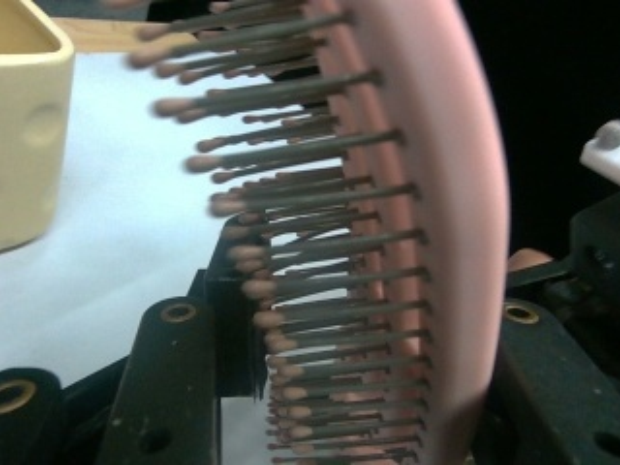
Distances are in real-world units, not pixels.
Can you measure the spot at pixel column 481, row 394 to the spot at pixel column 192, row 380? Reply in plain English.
Somewhere around 4.5 centimetres.
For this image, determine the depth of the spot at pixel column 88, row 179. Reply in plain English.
I'd say 27.0 centimetres.
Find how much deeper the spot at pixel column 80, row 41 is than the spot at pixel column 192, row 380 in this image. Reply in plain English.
It's 34.8 centimetres farther away.
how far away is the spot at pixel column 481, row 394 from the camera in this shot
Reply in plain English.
The depth is 6.9 centimetres.
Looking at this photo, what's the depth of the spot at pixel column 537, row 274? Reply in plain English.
Roughly 15.9 centimetres.
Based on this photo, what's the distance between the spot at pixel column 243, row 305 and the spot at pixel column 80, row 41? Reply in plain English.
I'd say 44.2 centimetres.
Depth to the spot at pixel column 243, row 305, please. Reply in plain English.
It's roughly 7.8 centimetres from the lens.
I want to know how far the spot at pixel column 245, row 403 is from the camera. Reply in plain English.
It's roughly 21.8 centimetres from the lens.
